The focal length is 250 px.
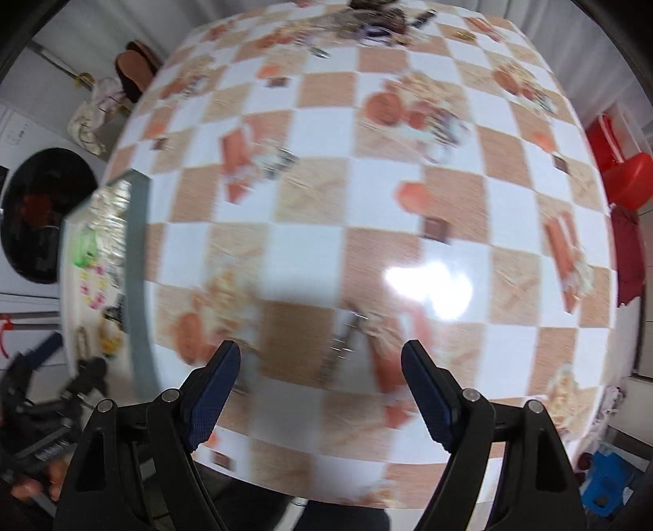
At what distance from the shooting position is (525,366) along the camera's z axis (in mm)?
159

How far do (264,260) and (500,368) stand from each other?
227 millimetres

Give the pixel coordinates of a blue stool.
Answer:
[604,478]

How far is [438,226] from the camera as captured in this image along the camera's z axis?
7.40 inches

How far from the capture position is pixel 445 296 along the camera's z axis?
0.596 feet

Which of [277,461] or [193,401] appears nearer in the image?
[193,401]

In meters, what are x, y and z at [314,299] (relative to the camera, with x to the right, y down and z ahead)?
(-0.004, 0.017, 0.200)

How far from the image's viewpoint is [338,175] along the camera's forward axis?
20.7 centimetres

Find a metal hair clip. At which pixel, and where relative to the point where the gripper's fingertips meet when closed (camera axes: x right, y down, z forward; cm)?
(343, 343), offset (1.7, 1.4, 6.3)

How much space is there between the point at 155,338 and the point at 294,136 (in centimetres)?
25.7

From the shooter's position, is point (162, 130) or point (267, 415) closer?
point (267, 415)

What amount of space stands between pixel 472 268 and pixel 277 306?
0.544 feet

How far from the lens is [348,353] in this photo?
0.626 feet

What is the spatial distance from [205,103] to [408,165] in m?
0.272

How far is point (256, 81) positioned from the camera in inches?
9.46

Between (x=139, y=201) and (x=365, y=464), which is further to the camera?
(x=139, y=201)

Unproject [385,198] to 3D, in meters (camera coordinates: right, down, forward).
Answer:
(0.055, -0.067, 0.198)

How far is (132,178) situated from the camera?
0.700 feet

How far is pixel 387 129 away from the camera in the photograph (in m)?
0.204
